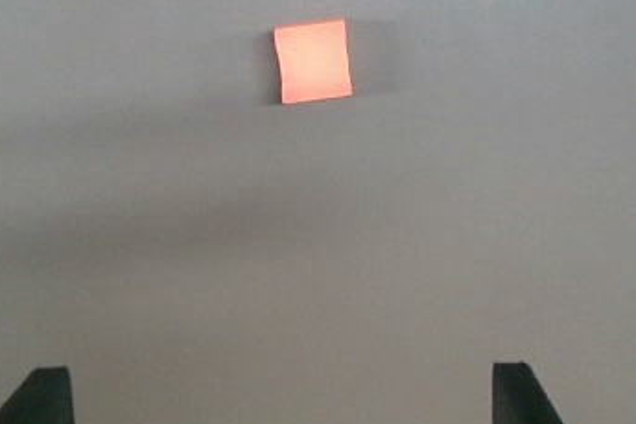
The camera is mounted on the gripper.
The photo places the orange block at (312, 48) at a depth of 0.60 meters.
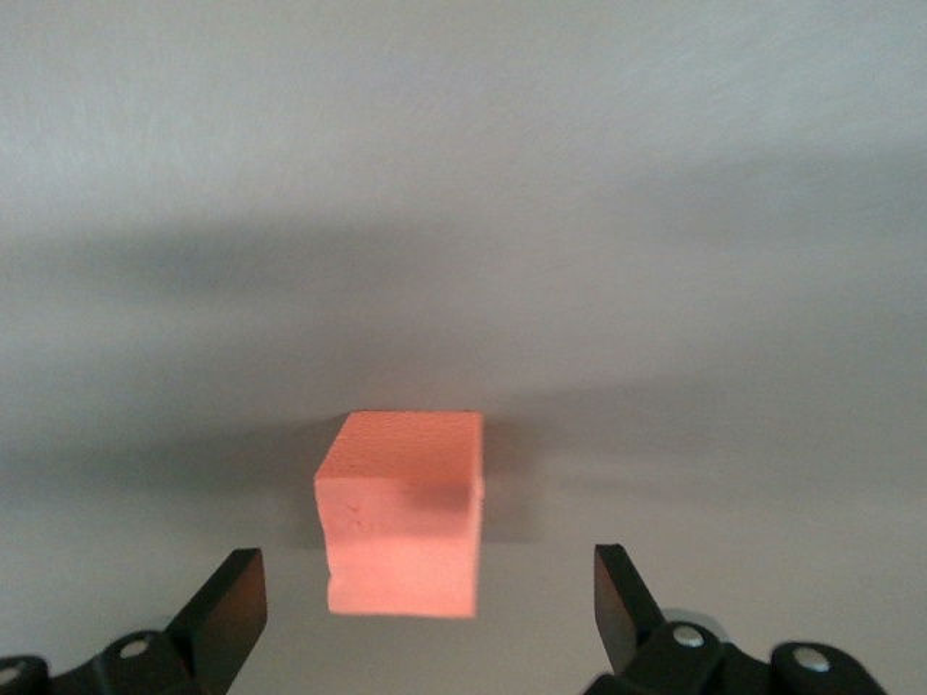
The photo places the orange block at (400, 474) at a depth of 0.20 meters.
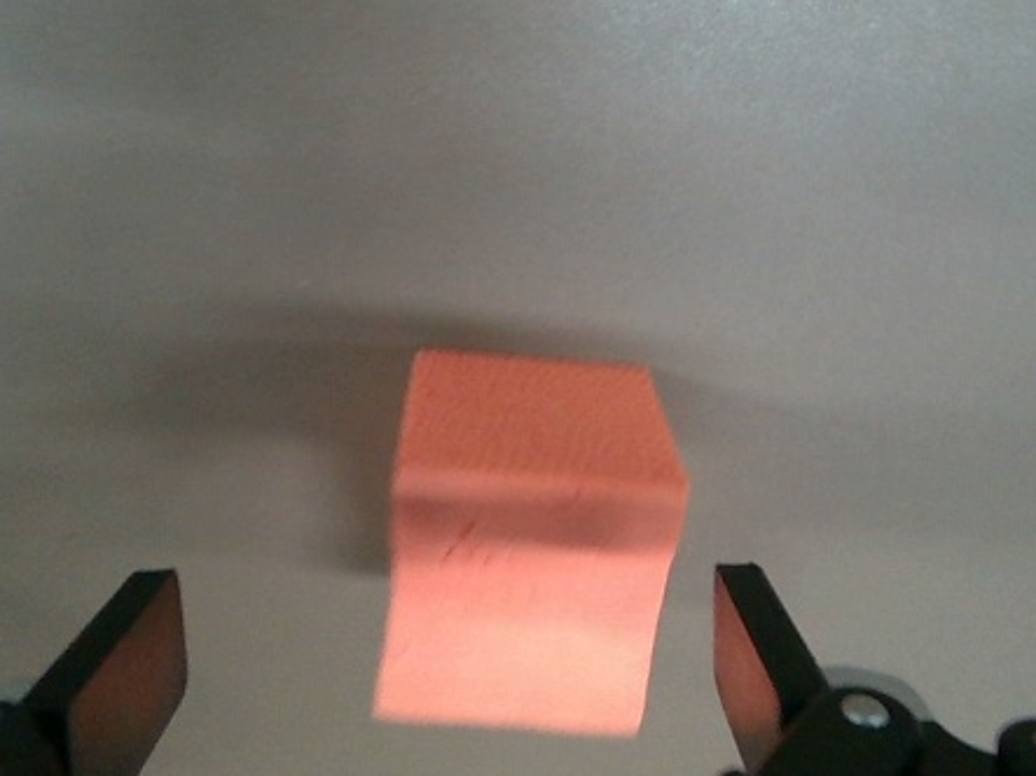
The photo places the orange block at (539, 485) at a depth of 0.17 meters.
